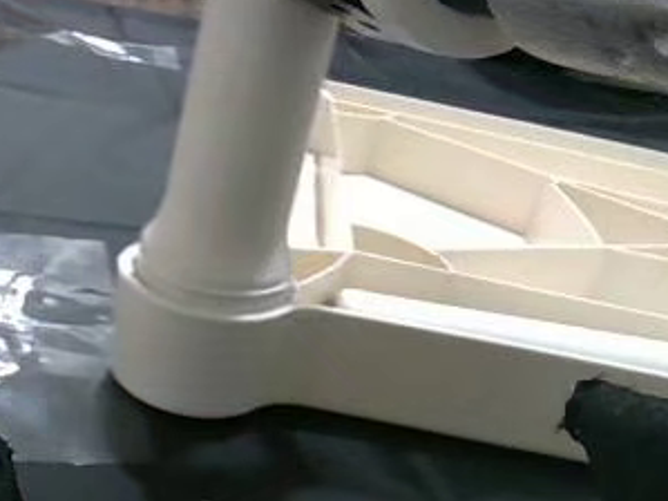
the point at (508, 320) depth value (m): 0.298
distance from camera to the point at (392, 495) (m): 0.262
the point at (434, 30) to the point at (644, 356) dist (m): 0.132
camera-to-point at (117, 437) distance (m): 0.254
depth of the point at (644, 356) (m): 0.277
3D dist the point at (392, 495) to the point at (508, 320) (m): 0.072
